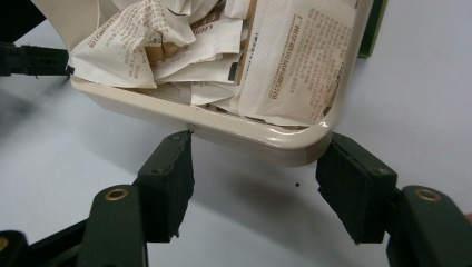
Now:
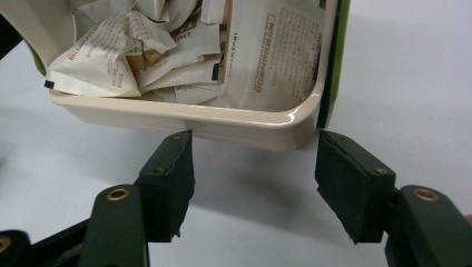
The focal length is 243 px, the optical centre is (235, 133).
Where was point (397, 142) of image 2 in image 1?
[440, 68]
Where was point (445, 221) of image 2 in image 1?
on the gripper
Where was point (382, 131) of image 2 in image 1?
[426, 59]
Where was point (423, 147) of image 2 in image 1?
[465, 72]
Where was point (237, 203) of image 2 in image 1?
hidden
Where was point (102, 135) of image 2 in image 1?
hidden
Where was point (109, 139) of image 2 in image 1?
hidden
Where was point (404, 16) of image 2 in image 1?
out of view
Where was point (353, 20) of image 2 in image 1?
out of view
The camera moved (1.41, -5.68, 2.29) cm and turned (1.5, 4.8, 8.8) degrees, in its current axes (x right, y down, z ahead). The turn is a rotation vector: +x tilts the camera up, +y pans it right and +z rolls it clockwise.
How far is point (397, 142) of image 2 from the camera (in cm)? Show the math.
Match in image 1: (440, 68)
Lens distortion: small
Without the rotation = (440, 68) rotated by (-1.5, -4.8, -8.8) degrees = (395, 52)
Shift in y = 52 − 142 = -90 px
Pixels from centre = 52 − 133 = -81 px
Depth = (focal length × move down − pixels from centre × move ahead) / shift = (243 × (-5.68) − (-81) × 2.29) / (-90) = (-1380.24 − (-185.49)) / (-90) = -1194.75 / (-90) = 13.3 cm
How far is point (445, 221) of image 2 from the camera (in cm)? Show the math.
Match in image 1: it moves with the camera, so can't triangulate
Depth by eye ≈ 5.4 cm
